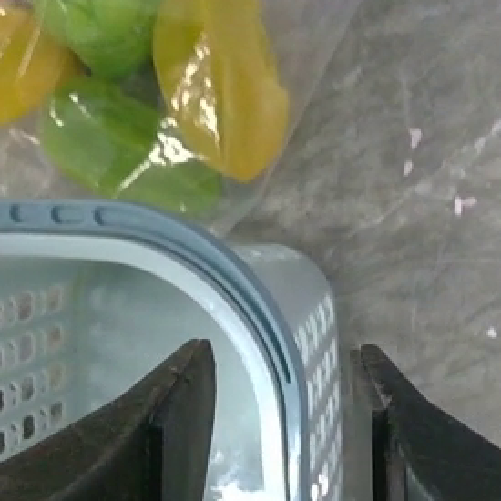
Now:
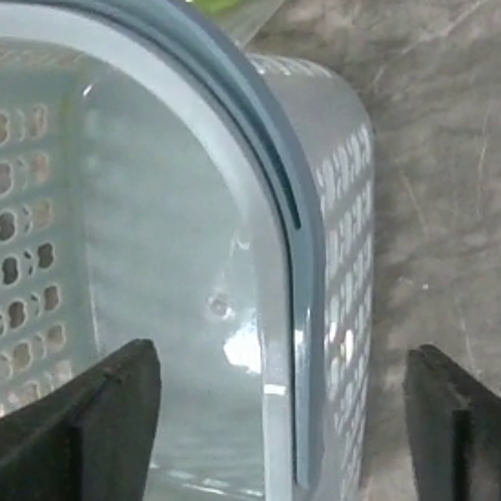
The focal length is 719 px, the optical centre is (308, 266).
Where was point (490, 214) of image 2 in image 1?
[424, 359]
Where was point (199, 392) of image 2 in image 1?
out of view
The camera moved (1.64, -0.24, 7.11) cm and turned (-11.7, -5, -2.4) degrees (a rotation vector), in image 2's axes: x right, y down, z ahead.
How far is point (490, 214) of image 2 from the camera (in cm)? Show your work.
Same point in image 1: (424, 359)
Lens distortion: small
With the camera's turn undone = (424, 359) rotated by (11.7, 5, 2.4) degrees = (488, 218)
Disparity in y = 218 - 214 = 4 px, too small to triangulate
Depth by eye ≈ 30.4 cm
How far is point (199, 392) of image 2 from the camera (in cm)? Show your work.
Same point in image 1: out of view, so can't triangulate
Depth by eye ≈ 38.6 cm
